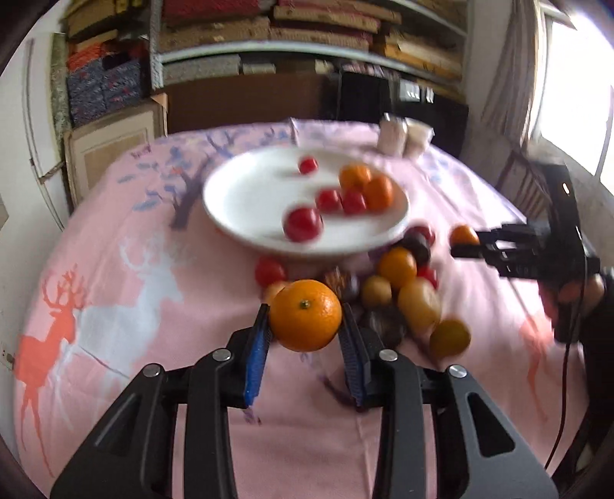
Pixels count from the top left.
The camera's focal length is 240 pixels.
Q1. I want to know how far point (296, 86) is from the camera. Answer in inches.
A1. I'd say 37.8 inches.

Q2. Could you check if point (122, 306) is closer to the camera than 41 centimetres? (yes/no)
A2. Yes

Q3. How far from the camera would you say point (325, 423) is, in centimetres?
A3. I'd say 12.8 centimetres.

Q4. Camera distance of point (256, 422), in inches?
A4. I'd estimate 4.9 inches.

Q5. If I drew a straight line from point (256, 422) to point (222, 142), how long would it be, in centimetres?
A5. About 51.2 centimetres, straight-line.

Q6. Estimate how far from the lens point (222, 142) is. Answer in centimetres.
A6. It's 46.0 centimetres away.

